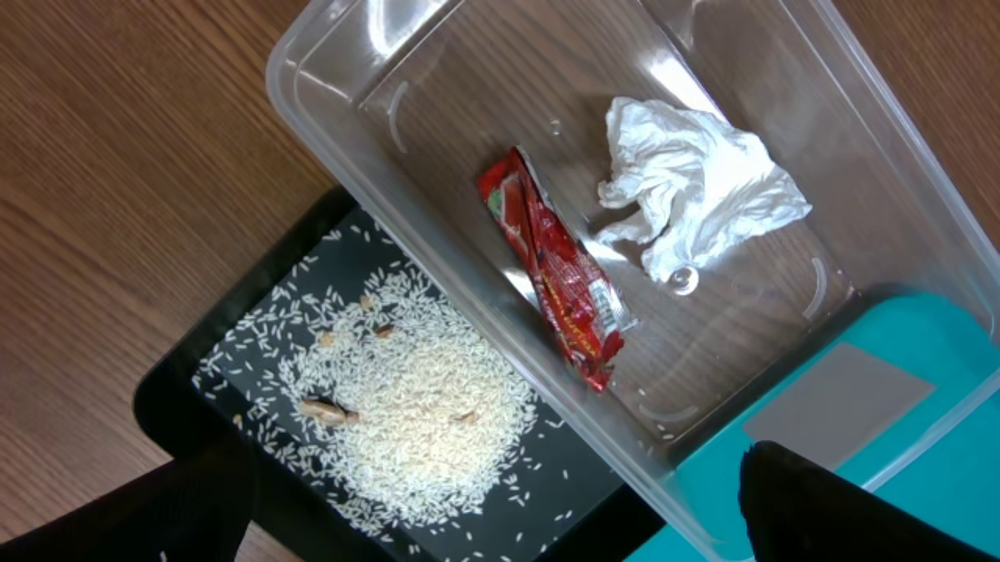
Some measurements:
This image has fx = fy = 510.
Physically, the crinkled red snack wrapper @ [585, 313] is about 0.131 metres in length.
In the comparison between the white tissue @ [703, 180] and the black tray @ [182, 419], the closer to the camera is the white tissue.
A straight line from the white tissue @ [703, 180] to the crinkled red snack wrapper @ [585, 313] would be 0.096 metres long.
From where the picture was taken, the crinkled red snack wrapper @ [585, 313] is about 0.293 metres away.
